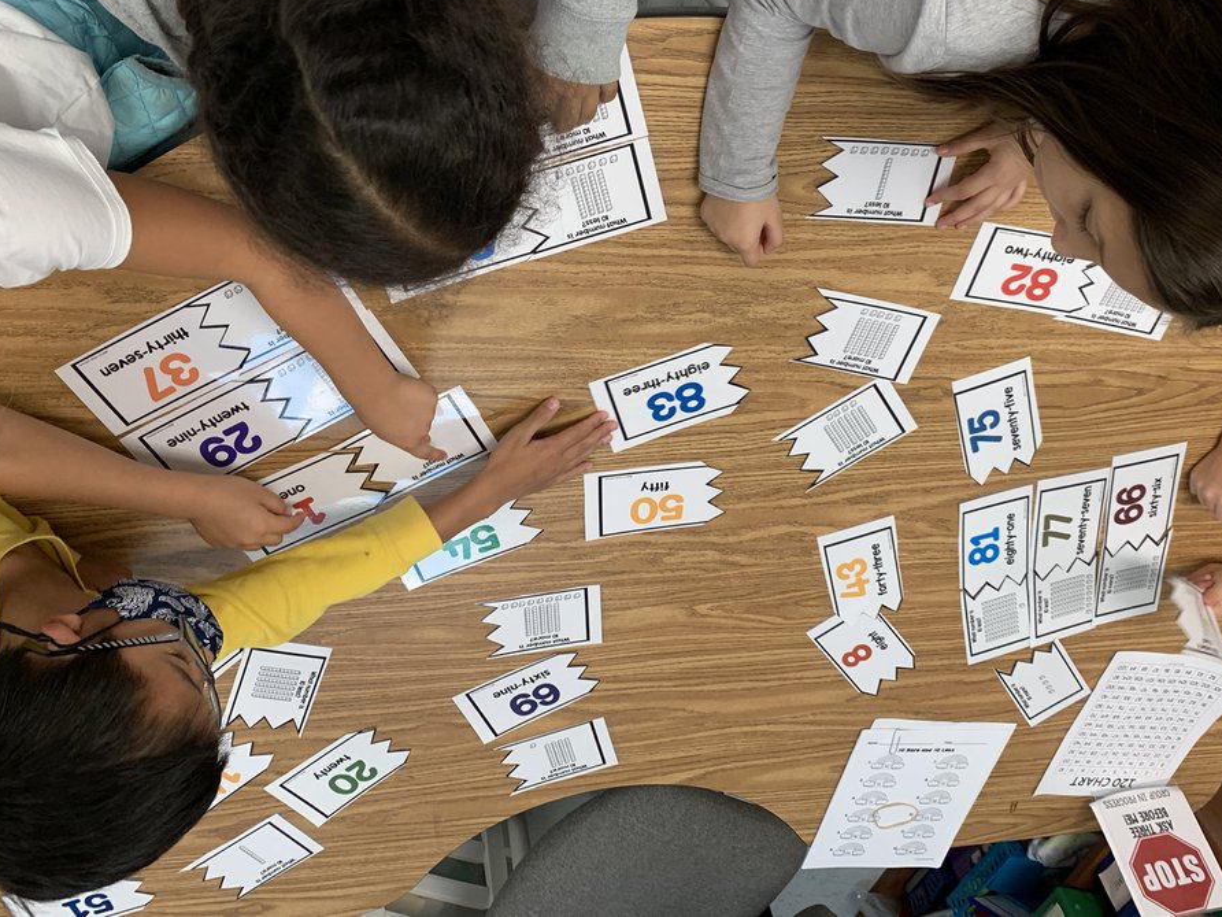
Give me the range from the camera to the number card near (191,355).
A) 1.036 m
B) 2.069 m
A) 1.036 m
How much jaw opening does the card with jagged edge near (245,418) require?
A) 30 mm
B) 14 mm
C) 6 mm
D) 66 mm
D) 66 mm
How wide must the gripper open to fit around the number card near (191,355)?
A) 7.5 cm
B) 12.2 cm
A) 7.5 cm
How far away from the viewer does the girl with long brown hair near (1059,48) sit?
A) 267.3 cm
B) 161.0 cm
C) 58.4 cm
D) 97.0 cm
D) 97.0 cm
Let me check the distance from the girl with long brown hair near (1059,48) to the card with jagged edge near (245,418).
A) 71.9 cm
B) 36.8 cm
A) 71.9 cm
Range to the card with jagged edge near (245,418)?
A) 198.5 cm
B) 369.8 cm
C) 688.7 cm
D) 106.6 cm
D) 106.6 cm
